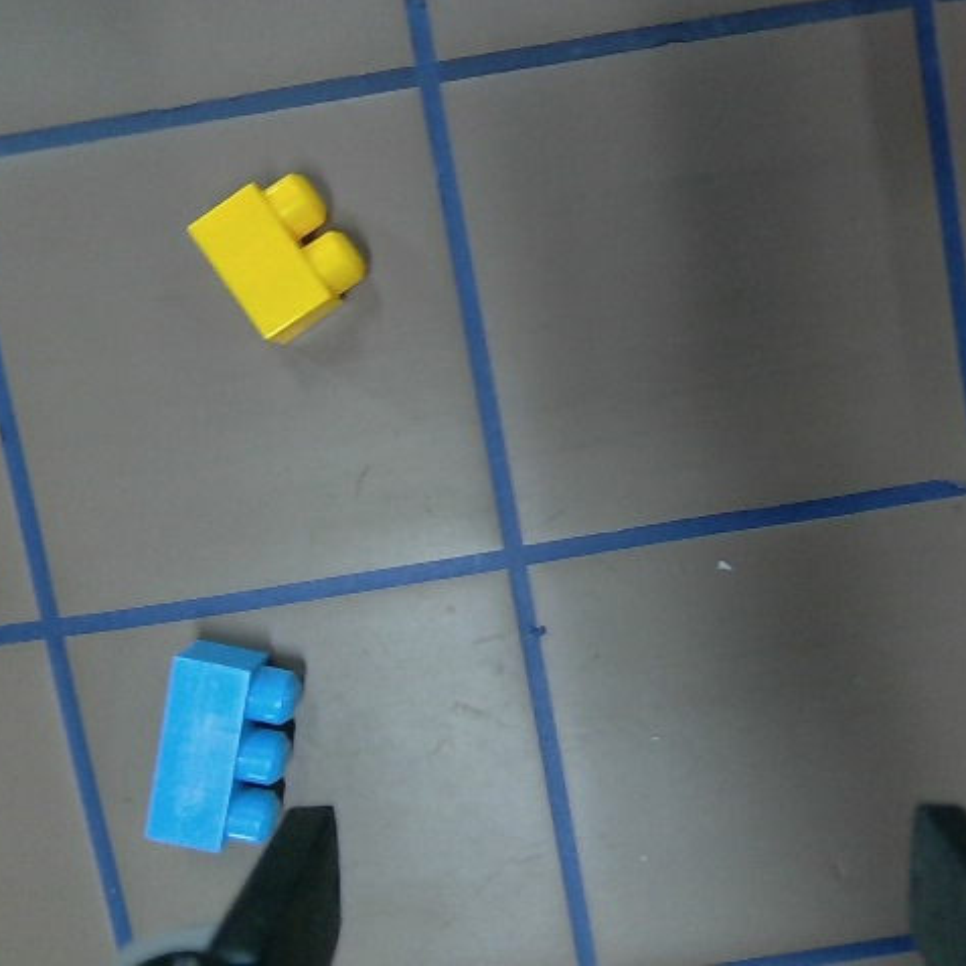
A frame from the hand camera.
The yellow block near <290, 278> is out of line with the gripper, and to fix that it must be moved in the image to the right.
The translation of the blue block near <217, 758> that puts it where the yellow block near <290, 278> is, in camera coordinates, is 42 mm to the right, 227 mm up and 24 mm back.
